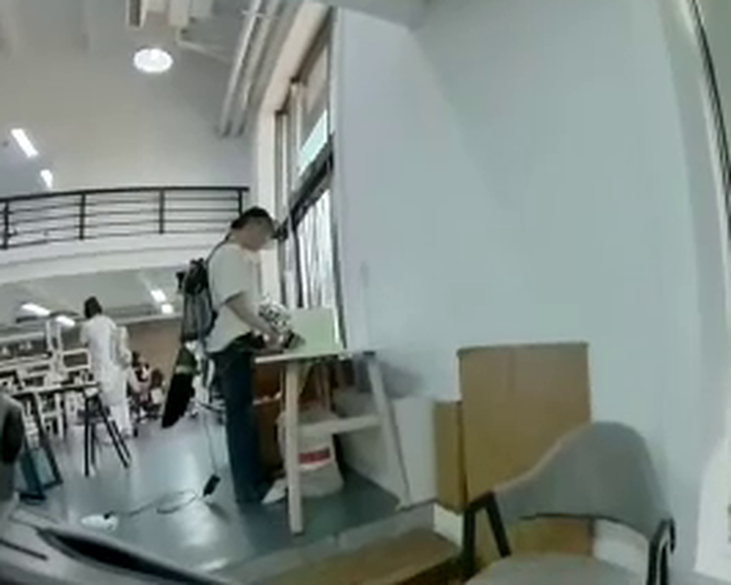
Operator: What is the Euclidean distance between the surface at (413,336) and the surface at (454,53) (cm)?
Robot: approximately 129.4 centimeters
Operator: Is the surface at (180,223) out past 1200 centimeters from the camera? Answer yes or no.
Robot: no
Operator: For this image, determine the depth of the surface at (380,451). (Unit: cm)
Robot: approximately 206.7 centimeters
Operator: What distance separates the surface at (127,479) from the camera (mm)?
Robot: approximately 2927 millimeters
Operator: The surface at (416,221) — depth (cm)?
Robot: approximately 201.2 centimeters
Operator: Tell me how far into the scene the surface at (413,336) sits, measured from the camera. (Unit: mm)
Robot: approximately 2053 millimeters
